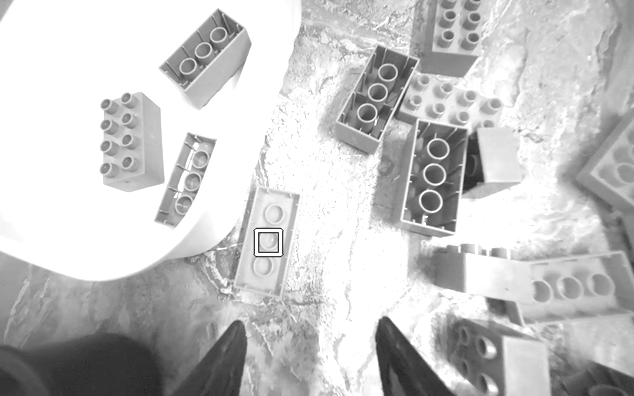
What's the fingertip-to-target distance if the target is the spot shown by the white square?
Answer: 64 mm
